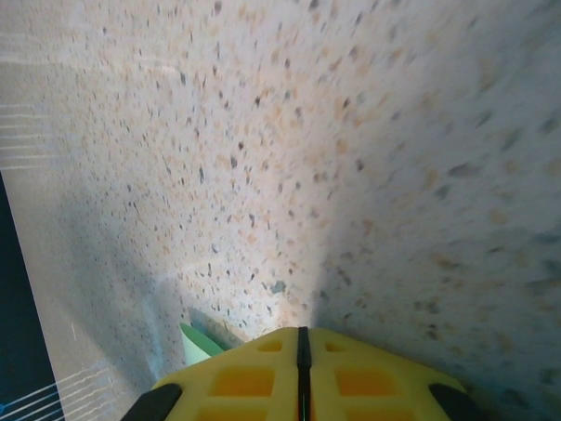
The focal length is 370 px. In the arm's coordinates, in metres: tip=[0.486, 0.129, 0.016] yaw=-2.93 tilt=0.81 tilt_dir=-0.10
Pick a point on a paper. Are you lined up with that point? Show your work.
Paper: at (199, 347)
Going straight down, the gripper lands at: (316, 338)
Offset right in the image ≈ -0.053 m
Offset up in the image ≈ -0.024 m
Image right, in the arm's axes = (cos(yaw), sin(yaw)) = (cos(-2.93), sin(-2.93)) = (-0.978, -0.210)
Image up, in the arm's axes = (-sin(yaw), cos(yaw)) = (0.210, -0.978)
Move = offset right × image right + offset up × image up = -0.053 × (-0.978, -0.210) + (-0.024) × (0.210, -0.978) = (0.047, 0.035) m
Goal = tip + move = (0.486, 0.129) + (0.047, 0.035) = (0.533, 0.164) m
Length of the move = √(0.047² + 0.035²) = 0.059 m
Lined up (within 0.02 m)? 0.059 ≥ 0.02, so no
